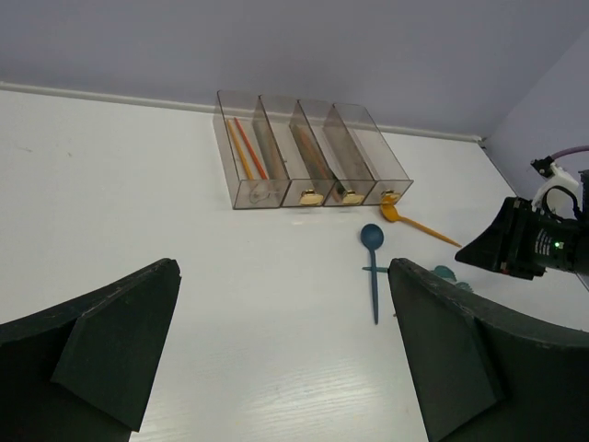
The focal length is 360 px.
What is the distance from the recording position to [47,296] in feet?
1.288

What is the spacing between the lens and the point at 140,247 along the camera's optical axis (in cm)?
46.2

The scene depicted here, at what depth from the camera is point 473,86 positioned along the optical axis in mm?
800

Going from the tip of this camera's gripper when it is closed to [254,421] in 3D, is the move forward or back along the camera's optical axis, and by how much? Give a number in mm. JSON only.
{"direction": "forward", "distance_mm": 232}

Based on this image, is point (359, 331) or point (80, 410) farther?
point (359, 331)

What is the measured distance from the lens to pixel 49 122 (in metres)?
0.541

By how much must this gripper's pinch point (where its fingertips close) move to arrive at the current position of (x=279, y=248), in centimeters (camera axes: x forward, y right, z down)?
(38.1, -2.0, 1.6)

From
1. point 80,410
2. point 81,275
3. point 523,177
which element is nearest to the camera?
point 80,410

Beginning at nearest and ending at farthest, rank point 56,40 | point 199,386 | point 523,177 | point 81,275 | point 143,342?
point 143,342 < point 199,386 < point 81,275 < point 56,40 < point 523,177

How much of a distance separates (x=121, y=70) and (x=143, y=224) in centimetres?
29.8

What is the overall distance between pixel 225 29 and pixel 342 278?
17.43 inches

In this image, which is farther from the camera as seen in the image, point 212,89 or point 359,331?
point 212,89

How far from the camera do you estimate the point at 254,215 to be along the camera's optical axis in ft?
1.812

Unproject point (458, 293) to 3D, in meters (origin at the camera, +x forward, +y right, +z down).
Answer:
(0.101, 0.046, 0.019)

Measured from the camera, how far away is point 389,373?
464 millimetres

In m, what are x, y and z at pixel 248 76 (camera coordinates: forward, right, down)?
(0.662, -0.091, -0.276)

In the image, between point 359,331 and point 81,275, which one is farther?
point 359,331

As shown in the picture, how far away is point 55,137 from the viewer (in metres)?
0.527

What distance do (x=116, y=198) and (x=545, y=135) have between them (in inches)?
36.01

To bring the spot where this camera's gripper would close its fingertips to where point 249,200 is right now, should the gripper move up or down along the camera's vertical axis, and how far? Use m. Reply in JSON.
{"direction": "up", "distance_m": 0.055}

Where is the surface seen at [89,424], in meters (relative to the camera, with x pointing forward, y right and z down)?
(0.088, -0.052, 0.049)

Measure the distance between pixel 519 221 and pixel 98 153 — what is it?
583 mm

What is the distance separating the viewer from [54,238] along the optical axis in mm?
435

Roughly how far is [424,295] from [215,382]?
344 millimetres

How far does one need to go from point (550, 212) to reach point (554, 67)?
59.1 cm

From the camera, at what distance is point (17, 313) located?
1.226ft

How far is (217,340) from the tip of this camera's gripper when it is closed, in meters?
0.309
